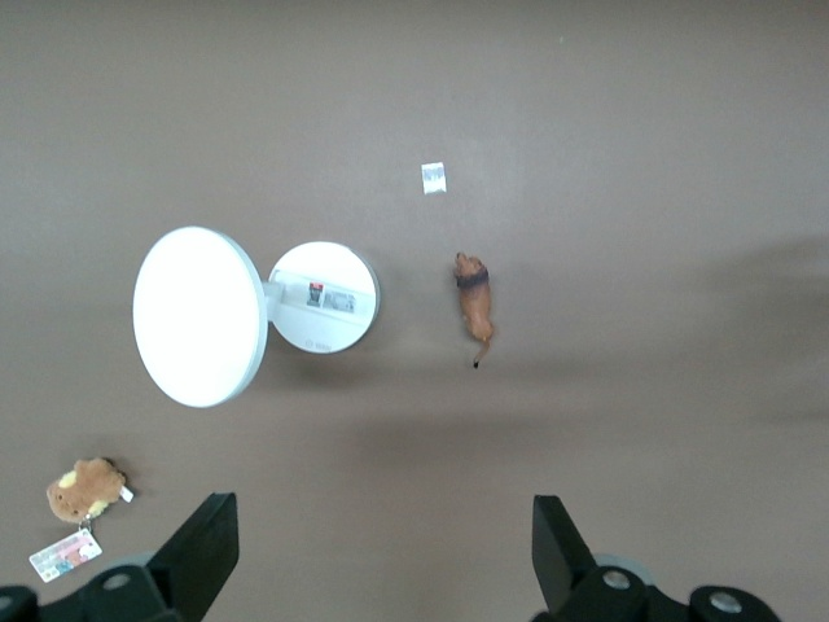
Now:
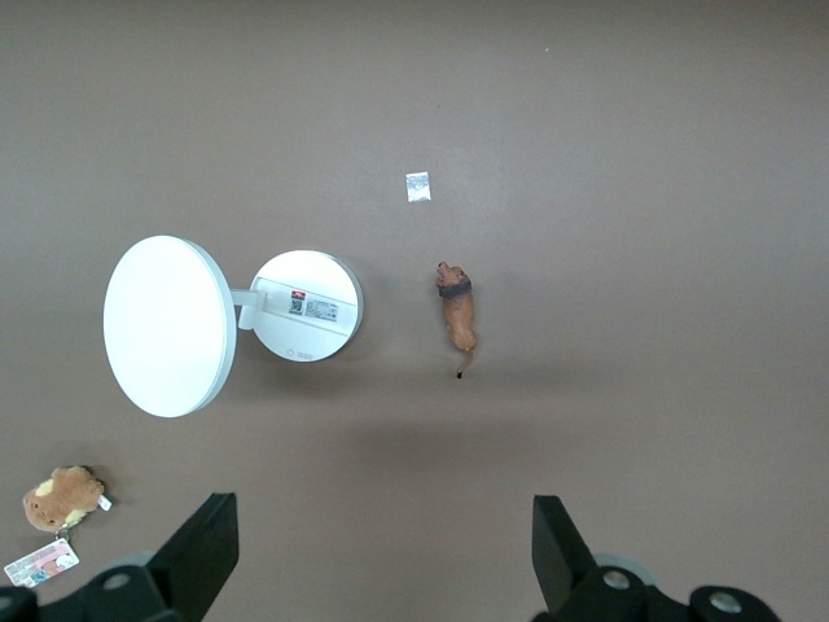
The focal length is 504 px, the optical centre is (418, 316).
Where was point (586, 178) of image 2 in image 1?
[600, 168]
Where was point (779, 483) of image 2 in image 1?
[791, 469]
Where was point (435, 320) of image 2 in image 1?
[452, 311]
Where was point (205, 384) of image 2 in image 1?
[238, 373]
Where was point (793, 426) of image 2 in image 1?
[805, 413]
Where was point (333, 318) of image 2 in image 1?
[351, 309]
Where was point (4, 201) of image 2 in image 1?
[22, 196]
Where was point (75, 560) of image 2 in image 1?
[98, 550]
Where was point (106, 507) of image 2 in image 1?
[128, 498]
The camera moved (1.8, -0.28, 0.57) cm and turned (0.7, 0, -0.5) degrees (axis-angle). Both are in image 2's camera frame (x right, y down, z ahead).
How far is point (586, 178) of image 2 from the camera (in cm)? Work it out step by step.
In image 1: (600, 168)
Lens distortion: small
Without the rotation = (600, 168) rotated by (-0.7, 0, 0.5) degrees = (601, 176)
Parallax in x = 601 - 586 = 15 px
Pixels from centre = 601 - 418 = 183 px
Depth = (focal length · move right - pixels from centre · move ahead) / parallax = (504 · 1.8 - 183 · 0.57) / 15 = (907.2 - 104.31) / 15 = 802.89 / 15 = 53.5 cm
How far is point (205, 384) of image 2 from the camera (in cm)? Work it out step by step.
In image 1: (238, 373)
Lens distortion: small
Without the rotation = (238, 373) rotated by (-0.7, 0, 0.5) degrees = (237, 378)
Parallax in x = 237 - 205 = 32 px
Pixels from centre = 237 - 418 = -181 px
Depth = (focal length · move right - pixels from centre · move ahead) / parallax = (504 · 1.8 - (-181) · 0.57) / 32 = (907.2 - (-103.17)) / 32 = 1010.37 / 32 = 31.6 cm
